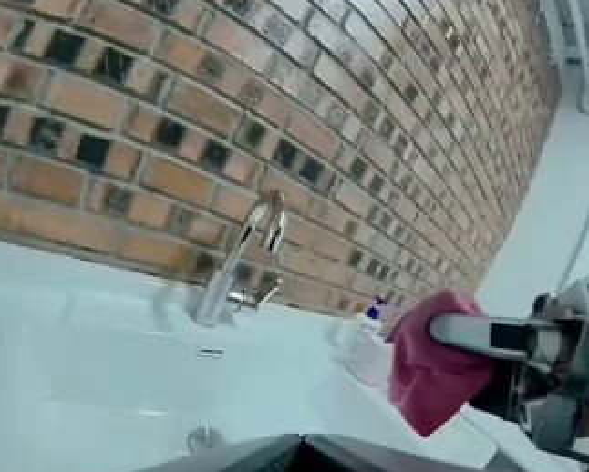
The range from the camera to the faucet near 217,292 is 0.445 m.
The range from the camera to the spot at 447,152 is 0.767 m.
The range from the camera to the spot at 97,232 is 0.386 m.
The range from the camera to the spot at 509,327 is 0.172 m.
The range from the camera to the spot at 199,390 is 0.397 m.
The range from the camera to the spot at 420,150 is 0.705 m.
